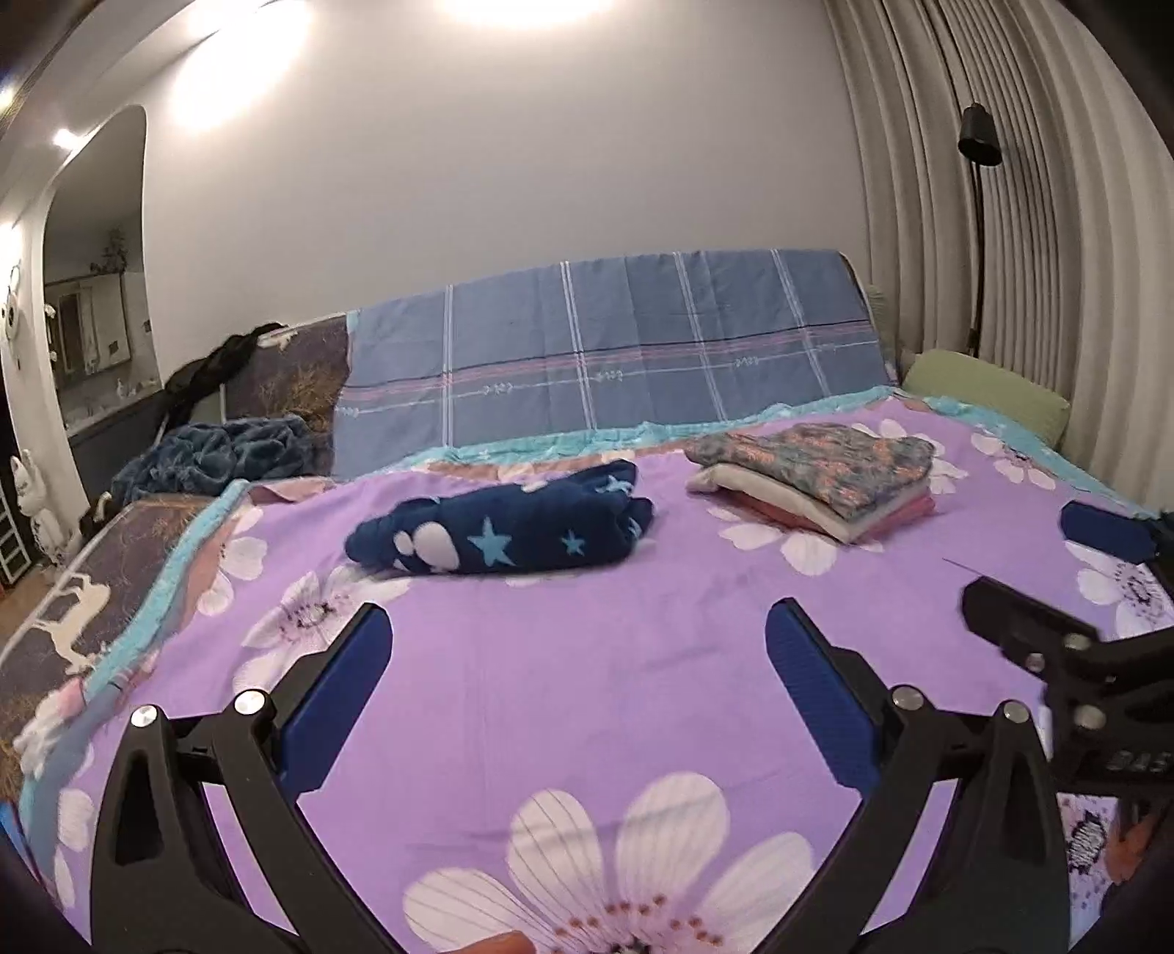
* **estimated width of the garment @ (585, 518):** 10.0 centimetres
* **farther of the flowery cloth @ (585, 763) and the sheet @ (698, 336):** The sheet
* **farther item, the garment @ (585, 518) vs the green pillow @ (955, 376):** The green pillow
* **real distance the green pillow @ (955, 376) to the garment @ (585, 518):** 114.4 centimetres
